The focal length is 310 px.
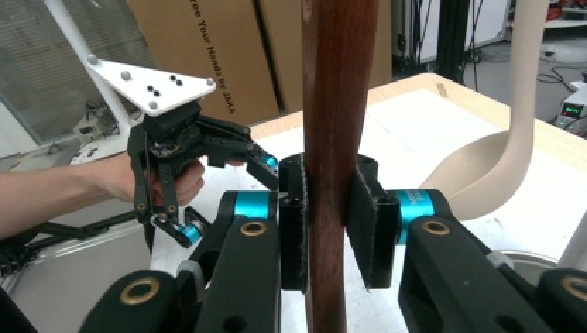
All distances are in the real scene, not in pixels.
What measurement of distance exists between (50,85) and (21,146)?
2.011 ft

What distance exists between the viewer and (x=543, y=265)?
0.868 feet

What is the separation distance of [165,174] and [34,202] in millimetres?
191

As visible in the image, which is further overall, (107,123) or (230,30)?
(107,123)

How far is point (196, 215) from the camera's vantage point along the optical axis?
24.8cm

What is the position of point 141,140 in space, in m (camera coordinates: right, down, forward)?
(-0.129, -0.022, 0.261)

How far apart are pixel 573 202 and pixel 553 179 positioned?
0.037 metres

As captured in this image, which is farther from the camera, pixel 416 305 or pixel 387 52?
pixel 387 52

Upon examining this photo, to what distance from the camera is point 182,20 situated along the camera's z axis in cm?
163.7

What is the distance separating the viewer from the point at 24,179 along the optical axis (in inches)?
13.00

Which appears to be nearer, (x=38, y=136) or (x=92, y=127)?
(x=92, y=127)

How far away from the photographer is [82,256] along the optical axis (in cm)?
137.8

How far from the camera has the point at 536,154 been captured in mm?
382

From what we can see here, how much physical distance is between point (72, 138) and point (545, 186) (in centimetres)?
301.5

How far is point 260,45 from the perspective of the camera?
1.815m

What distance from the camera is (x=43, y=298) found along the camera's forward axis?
122.8 centimetres

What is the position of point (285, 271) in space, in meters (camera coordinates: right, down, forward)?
(-0.002, 0.027, 0.080)

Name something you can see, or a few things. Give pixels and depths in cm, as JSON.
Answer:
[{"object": "handle", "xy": [336, 105], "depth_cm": 7.9}]
